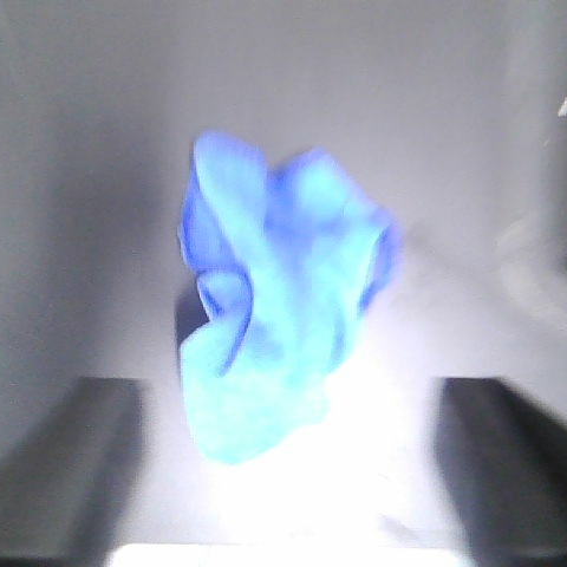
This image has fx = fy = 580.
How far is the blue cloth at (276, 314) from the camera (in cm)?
28.2
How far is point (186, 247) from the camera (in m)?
0.29
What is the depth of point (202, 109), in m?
0.29
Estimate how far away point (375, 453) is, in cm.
30.1
